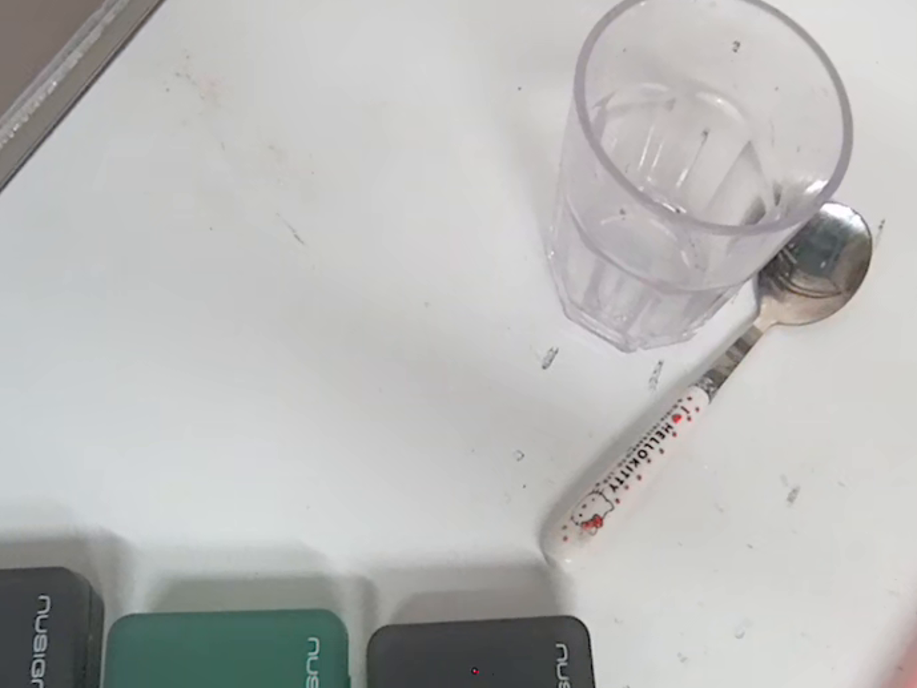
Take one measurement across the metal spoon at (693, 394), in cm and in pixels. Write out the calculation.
Actual size: about 16.3 cm
Edges: (544, 544), (864, 224)
Size in pixels = sqrt((864 - 544)^2 + (544 - 224)^2) = 453 px
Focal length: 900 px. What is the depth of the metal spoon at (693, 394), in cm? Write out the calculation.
Depth = focal length * actual size / size in pixels = 900 * 16.3 / 453 = 32.4 cm
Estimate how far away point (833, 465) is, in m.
0.33
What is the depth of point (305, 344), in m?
0.32
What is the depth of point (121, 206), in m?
0.33
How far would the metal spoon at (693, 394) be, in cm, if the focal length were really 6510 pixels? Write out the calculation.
Depth = focal length * actual size / size in pixels = 6510 * 16.3 / 453 = 234.2 cm
